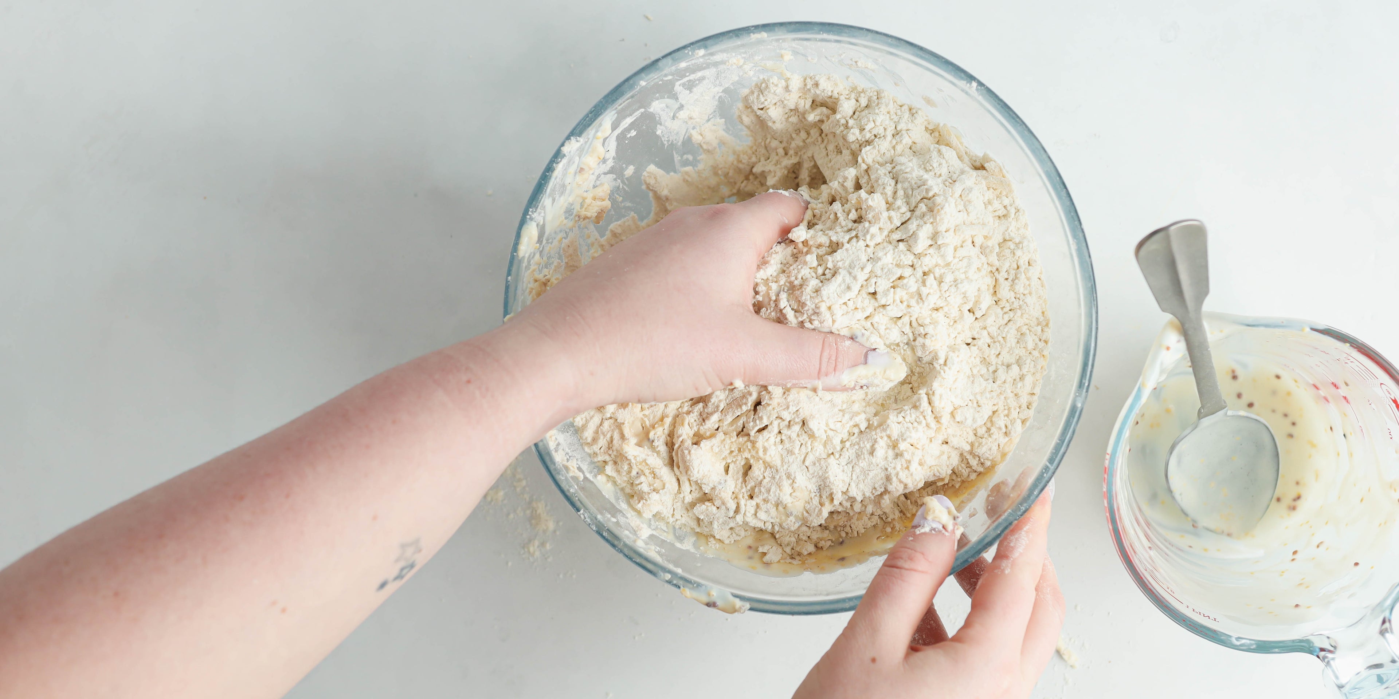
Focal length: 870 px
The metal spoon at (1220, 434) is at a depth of 0.40 meters.
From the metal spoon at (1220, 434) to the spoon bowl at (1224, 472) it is 0.02 meters.
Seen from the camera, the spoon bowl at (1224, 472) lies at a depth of 0.40 meters.
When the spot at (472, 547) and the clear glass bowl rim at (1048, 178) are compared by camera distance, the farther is the spot at (472, 547).
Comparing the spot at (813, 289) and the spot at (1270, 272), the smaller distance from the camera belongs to the spot at (813, 289).
